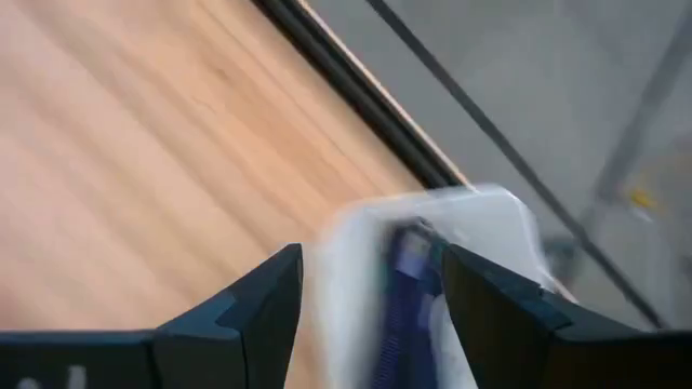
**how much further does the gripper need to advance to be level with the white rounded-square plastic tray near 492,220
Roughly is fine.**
13 cm.

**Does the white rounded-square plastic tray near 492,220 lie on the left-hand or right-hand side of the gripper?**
Right.

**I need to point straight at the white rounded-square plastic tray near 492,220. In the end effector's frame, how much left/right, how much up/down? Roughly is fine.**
Right 9 cm and down 5 cm.

